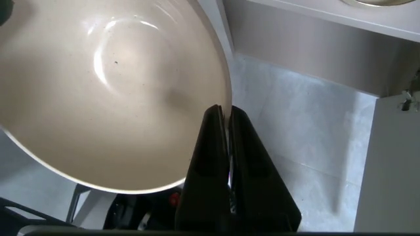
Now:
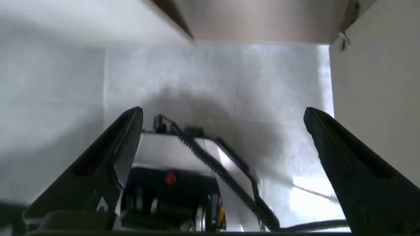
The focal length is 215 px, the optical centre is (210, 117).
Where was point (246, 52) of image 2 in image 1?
[281, 76]
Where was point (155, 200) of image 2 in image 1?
[148, 216]
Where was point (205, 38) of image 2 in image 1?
[246, 52]
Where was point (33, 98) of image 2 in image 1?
hidden
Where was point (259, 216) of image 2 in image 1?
out of view
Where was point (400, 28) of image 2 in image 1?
out of view
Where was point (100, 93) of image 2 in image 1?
hidden
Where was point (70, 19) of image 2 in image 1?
out of view
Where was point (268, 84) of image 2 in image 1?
[296, 117]
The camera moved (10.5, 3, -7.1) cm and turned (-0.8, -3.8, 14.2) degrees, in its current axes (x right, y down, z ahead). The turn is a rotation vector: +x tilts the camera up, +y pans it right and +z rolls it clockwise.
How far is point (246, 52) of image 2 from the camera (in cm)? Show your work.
Match in image 1: (281, 76)
Lens distortion: small
With the camera's turn undone = (281, 76) rotated by (0.8, 3.8, -14.2) degrees = (284, 54)
Shift in x = 284 - 246 = 38 px
Pixels from centre = 284 - 210 = 74 px
Depth = (focal length * move right - pixels from centre * move ahead) / shift = (215 * 10.5 - 74 * (-7.1)) / 38 = (2257.5 - (-525.4)) / 38 = 2782.9 / 38 = 73.2 cm
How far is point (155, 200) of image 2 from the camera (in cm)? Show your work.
Match in image 1: (148, 216)
Lens distortion: small
With the camera's turn undone = (148, 216) rotated by (0.8, 3.8, -14.2) degrees = (188, 221)
Shift in x = 188 - 155 = 33 px
Pixels from centre = 188 - 210 = -22 px
Depth = (focal length * move right - pixels from centre * move ahead) / shift = (215 * 10.5 - (-22) * (-7.1)) / 33 = (2257.5 - 156.2) / 33 = 2101.3 / 33 = 63.7 cm
